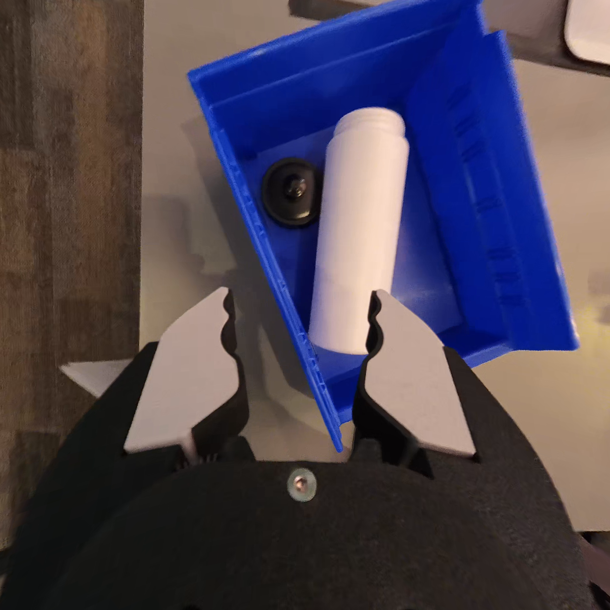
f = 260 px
Is it point (14, 315) or point (346, 65) that's farther from the camera? Point (14, 315).
Point (425, 334) further away than the dark wood-pattern floor seen at (65, 165)? No.
Which one's nearer, point (123, 236) or point (357, 247)? Point (357, 247).
What's the as-the-crow-flies distance from the dark wood-pattern floor seen at (65, 165) to point (537, 279)? Report lengths in centimeters. ~129.8 cm.
Give me the range from the camera to point (537, 279). Report lengths in centimeters. ~21.5 cm.
How distant is point (357, 247) from point (585, 47)? Report lengths in centimeters. ~36.3 cm.
Checking: how far is point (585, 47) from my camera right now? Report lengths in centimeters. ~28.3 cm.
How far is point (123, 236) to point (346, 65)? Report lengths in centimeters. ~99.9 cm.
